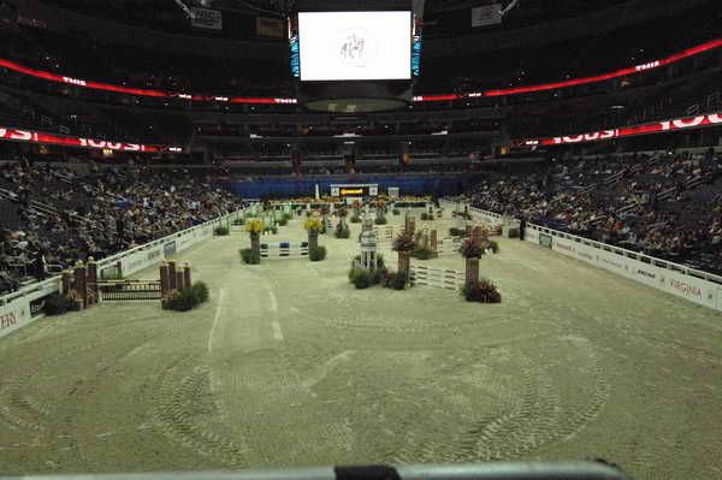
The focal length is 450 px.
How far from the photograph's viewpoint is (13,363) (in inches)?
446

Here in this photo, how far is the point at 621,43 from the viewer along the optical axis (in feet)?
175

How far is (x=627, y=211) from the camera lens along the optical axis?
30141 millimetres

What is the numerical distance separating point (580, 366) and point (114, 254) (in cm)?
2137

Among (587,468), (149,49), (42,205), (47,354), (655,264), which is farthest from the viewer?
(149,49)

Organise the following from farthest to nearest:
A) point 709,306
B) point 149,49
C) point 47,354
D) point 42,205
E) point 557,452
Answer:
1. point 149,49
2. point 42,205
3. point 709,306
4. point 47,354
5. point 557,452

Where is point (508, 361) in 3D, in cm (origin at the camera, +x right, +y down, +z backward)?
(366, 302, -1125)

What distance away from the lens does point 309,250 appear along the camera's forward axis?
26.0 metres

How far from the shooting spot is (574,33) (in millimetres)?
59844

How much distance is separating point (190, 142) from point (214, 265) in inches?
1950

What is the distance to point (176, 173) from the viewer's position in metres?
60.2

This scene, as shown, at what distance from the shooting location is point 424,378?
33.8ft

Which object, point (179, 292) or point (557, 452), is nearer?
point (557, 452)

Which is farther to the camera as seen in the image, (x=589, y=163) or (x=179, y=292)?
(x=589, y=163)

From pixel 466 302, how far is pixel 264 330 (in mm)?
7402

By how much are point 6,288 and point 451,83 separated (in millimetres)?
67972

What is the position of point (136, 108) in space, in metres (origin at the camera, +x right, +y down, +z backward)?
(-28.15, -16.45, -56.84)

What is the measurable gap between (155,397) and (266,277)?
475 inches

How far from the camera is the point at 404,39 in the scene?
68.2ft

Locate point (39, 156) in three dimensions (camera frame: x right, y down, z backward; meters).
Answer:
(-27.51, -7.09, -38.72)

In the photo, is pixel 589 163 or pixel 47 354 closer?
pixel 47 354

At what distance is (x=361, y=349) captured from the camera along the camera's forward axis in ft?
39.8

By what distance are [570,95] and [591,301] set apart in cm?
4789
